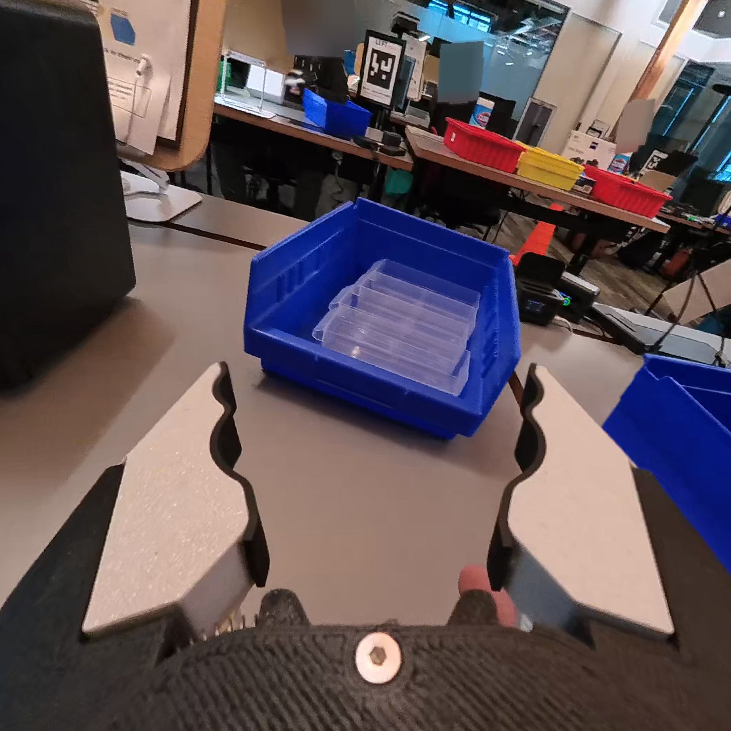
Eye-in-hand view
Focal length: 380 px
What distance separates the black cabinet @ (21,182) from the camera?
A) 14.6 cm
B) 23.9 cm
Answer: B)
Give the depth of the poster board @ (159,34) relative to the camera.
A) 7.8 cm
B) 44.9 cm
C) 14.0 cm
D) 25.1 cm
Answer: B)
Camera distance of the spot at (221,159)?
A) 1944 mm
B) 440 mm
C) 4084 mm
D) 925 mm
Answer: A)
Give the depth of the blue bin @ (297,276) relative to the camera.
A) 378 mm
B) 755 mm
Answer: A)
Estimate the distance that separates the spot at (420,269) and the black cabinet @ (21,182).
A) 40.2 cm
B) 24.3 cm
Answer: A)
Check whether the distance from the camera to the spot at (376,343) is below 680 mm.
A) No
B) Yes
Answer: B)
